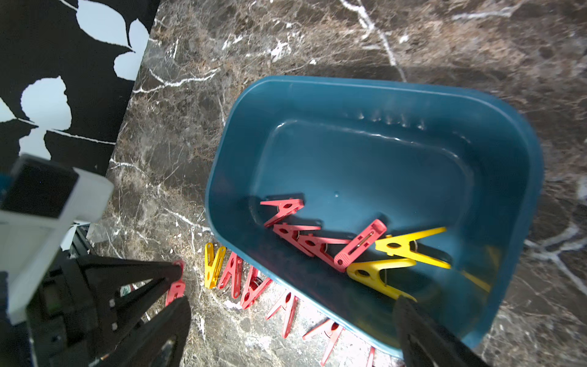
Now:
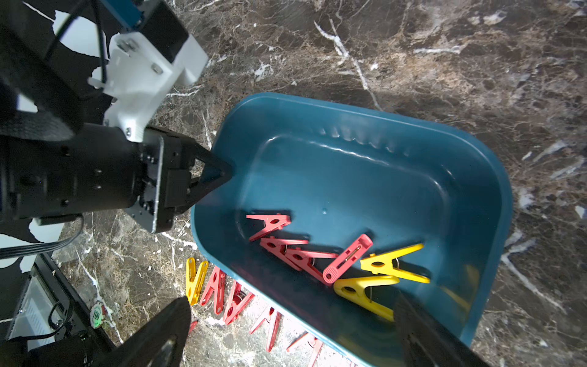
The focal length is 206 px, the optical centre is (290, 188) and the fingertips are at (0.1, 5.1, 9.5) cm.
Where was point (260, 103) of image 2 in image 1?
[268, 87]
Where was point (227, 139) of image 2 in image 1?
[235, 126]
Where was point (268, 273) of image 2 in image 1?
[282, 257]
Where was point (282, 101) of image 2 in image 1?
[291, 83]
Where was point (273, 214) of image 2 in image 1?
[286, 199]
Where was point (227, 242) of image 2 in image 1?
[242, 229]
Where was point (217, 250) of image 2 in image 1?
[232, 236]
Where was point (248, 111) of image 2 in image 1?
[255, 97]
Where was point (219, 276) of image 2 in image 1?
[236, 262]
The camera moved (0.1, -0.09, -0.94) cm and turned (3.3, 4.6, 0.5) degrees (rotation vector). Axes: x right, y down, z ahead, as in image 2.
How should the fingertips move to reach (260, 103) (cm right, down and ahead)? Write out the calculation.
Same point in image 1: (268, 87)
Lens distortion: small
With the camera's turn undone = (268, 87) rotated by (-3.3, -4.6, -0.5) degrees = (251, 101)
Parallax in x = 251 - 260 = -9 px, too small to triangulate
Depth ~ 21.7 cm
Right of the camera ~ -3.1 cm
Down from the camera ~ -8.3 cm
From the fingertips = (right, down, depth) - fingertips = (-3.1, -8.3, 21.7) - (0.1, 5.1, 9.5) = (-3.2, -13.4, 12.2) cm
Would closing now pinch that exact spot? no
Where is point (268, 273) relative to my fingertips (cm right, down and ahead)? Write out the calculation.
Same point in image 1: (282, 257)
Lens distortion: small
With the camera's turn undone = (282, 257) rotated by (-3.3, -4.6, -0.5) degrees = (266, 271)
Parallax in x = 266 - 268 = -2 px, too small to triangulate
Depth ~ 20.8 cm
Right of the camera ~ -2.2 cm
Down from the camera ~ 8.0 cm
From the fingertips = (right, down, depth) - fingertips = (-2.2, 8.0, 20.8) - (0.1, 5.1, 9.5) = (-2.3, 2.9, 11.3) cm
Would closing now pinch that exact spot? no
